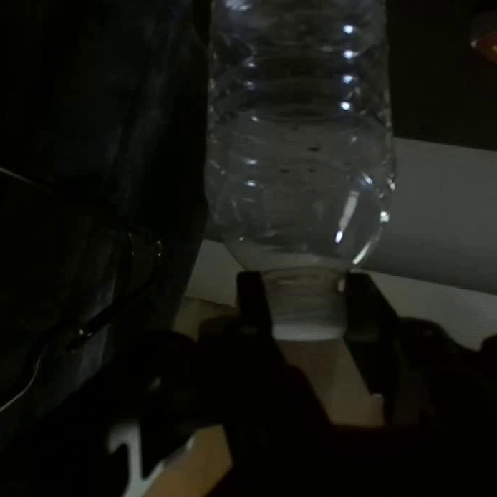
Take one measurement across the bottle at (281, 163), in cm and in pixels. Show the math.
Physical size ≈ 5.8 cm
Edge pixels: (206, 163), (393, 163)
Apparent size = 393 − 206 = 187 px
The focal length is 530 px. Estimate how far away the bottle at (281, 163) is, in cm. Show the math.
Distance = focal length × physical size / apparent size = 530 × 5.8 / 187 = 16.4 cm
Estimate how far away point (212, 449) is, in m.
0.760
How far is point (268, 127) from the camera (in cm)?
15.8
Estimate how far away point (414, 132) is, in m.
0.629
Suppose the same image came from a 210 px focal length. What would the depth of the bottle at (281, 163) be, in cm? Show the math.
Distance = focal length × physical size / apparent size = 210 × 5.8 / 187 = 6.5 cm
